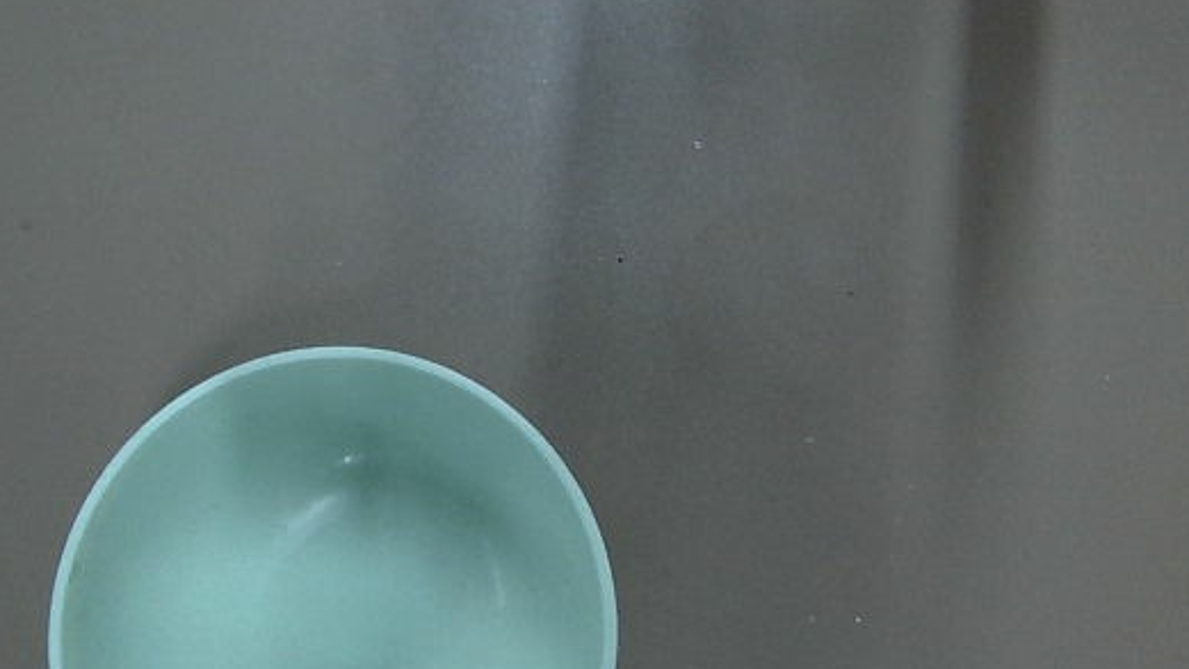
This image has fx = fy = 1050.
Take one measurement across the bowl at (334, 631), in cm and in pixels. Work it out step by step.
Physical size ≈ 13.4 cm
Edge pixels: (51, 639), (615, 639)
Apparent size = 615 - 51 = 564 px
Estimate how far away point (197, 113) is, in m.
0.333
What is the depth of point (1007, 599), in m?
0.302
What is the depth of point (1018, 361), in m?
0.314
